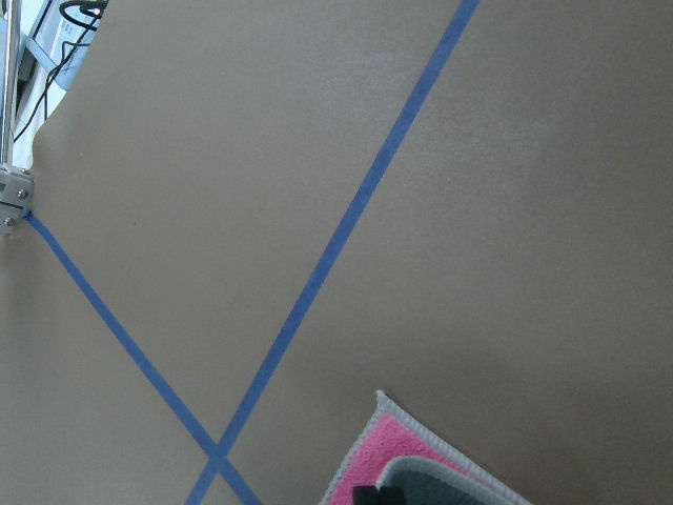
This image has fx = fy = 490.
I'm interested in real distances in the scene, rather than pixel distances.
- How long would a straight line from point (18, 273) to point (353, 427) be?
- 419 mm.
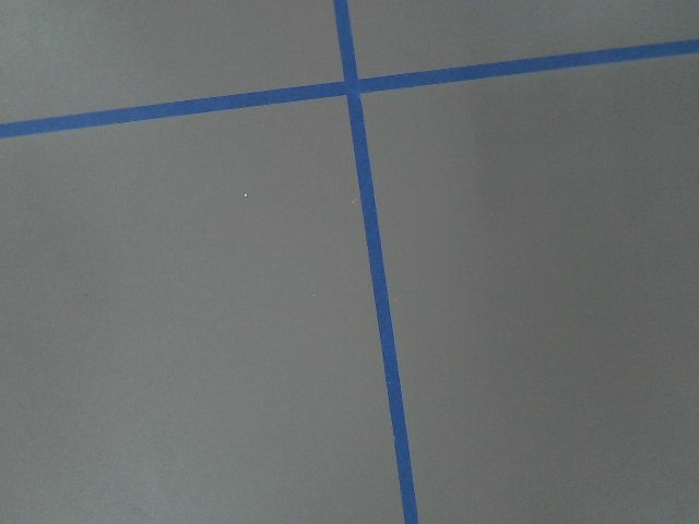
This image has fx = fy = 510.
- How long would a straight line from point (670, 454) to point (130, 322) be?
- 413 mm.
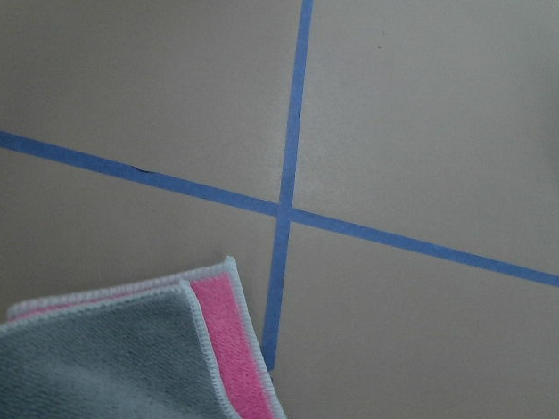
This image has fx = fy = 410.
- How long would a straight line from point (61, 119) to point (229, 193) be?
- 114 mm.
